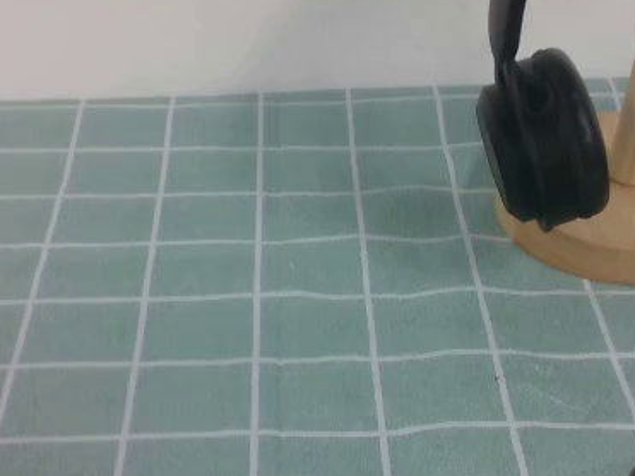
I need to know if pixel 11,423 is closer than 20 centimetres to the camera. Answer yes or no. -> no
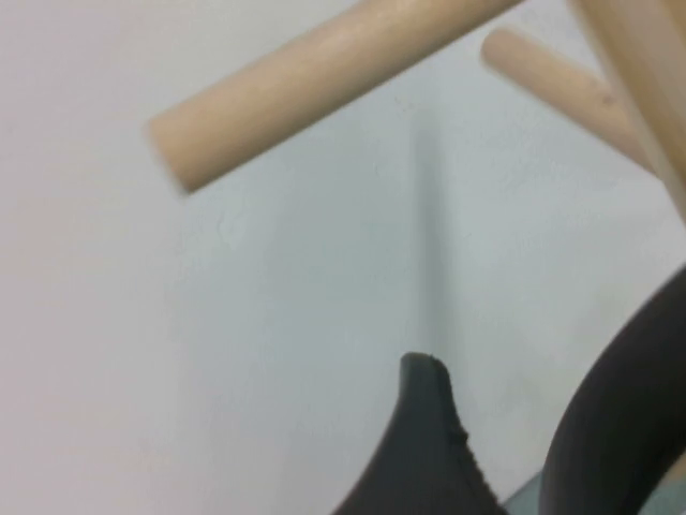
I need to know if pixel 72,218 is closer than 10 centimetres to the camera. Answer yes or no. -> no
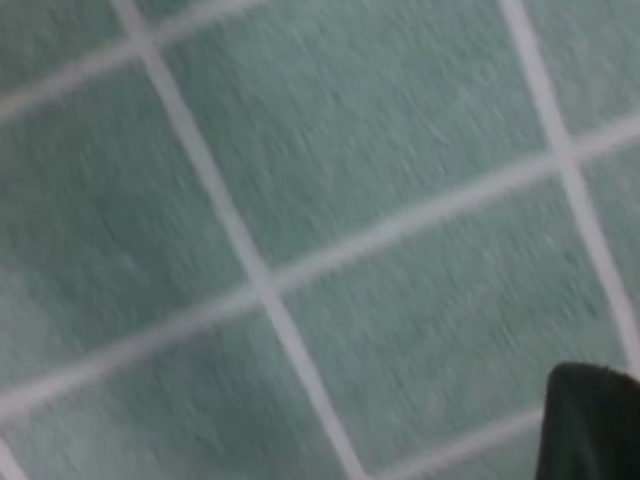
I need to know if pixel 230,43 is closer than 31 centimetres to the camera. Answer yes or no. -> yes
